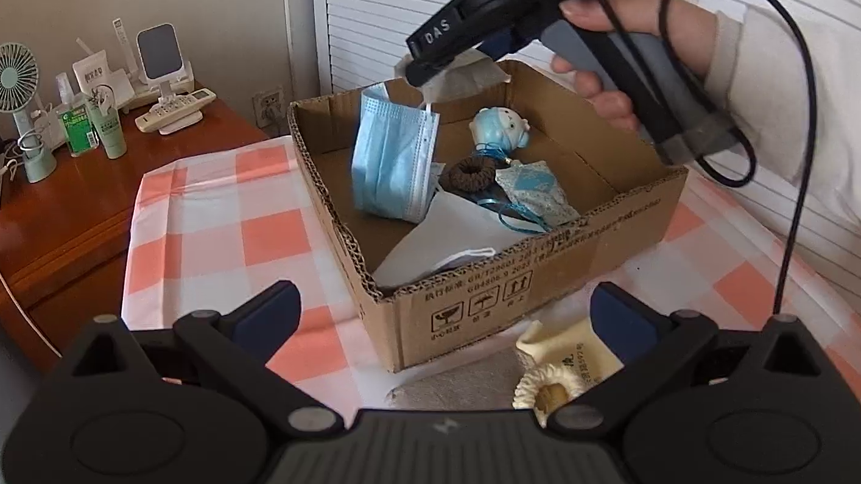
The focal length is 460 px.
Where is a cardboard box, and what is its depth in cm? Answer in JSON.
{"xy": [614, 179], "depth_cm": 39.0}
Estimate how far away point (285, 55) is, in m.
1.009
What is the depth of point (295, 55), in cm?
101.4
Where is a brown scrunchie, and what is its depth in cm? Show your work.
Location: (472, 174)
Opposite edges: (442, 175), (494, 175)
Apparent size = 494 - 442 = 52 px
Physical size: about 4.5 cm
Depth = focal length * physical size / apparent size = 460 * 4.5 / 52 = 39.8 cm
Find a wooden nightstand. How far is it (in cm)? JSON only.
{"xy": [59, 232], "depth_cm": 40.6}
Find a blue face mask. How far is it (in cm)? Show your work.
Location: (394, 141)
Opposite edges: (386, 216), (403, 105)
Apparent size = sqrt((403 - 386)^2 + (216 - 105)^2) = 112 px
Physical size: about 8.4 cm
Depth = focal length * physical size / apparent size = 460 * 8.4 / 112 = 34.5 cm
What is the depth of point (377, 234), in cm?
33.9
